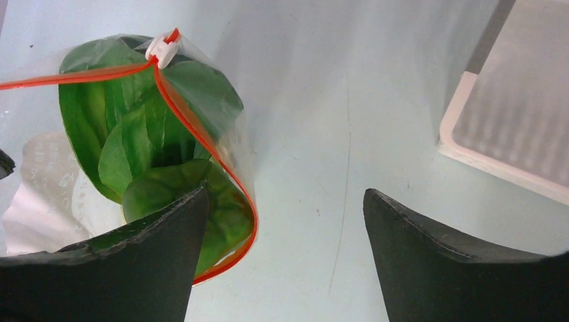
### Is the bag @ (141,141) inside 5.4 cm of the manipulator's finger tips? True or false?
false

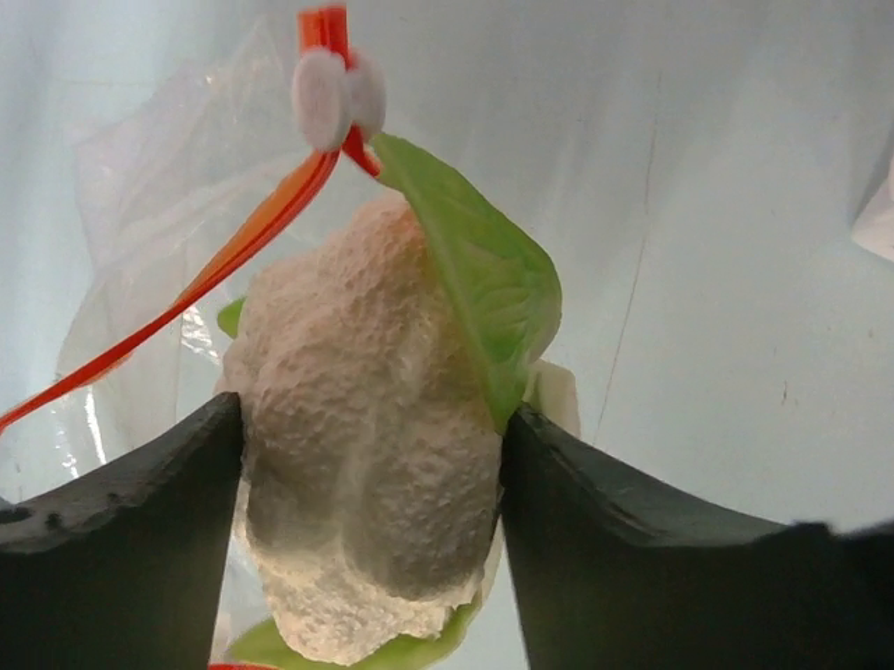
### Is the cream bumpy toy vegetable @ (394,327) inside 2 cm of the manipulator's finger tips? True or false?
false

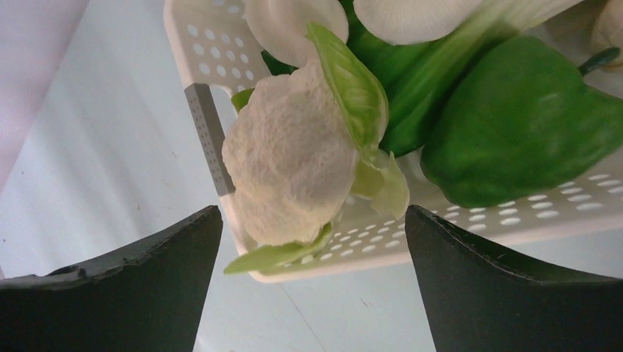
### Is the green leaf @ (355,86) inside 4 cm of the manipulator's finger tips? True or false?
false

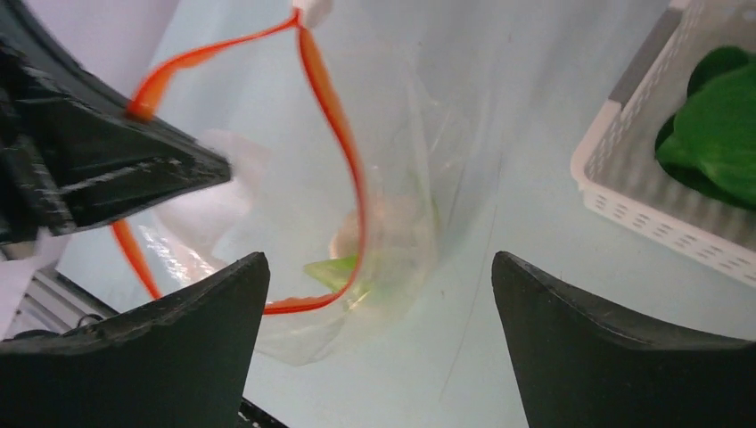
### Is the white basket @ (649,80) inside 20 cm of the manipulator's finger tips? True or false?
false

